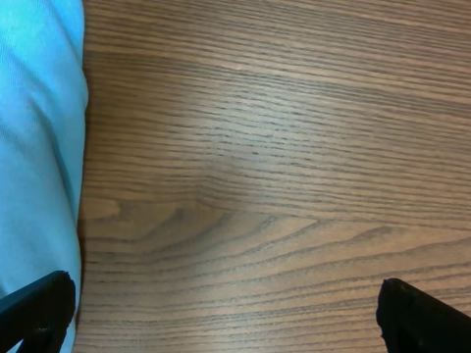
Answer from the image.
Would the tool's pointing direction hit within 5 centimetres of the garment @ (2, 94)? no
